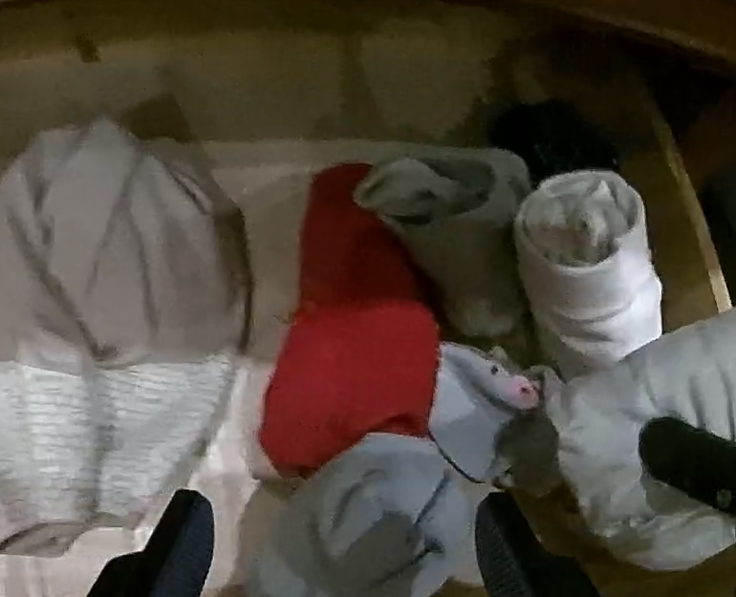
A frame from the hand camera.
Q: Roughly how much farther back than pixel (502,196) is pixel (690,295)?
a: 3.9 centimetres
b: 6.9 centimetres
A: a
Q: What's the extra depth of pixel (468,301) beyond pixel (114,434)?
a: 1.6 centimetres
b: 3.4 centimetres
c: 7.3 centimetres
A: b
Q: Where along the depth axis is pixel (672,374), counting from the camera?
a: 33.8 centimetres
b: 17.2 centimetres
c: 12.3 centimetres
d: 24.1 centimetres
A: b
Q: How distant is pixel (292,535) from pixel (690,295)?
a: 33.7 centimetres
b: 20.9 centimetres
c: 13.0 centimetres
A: b
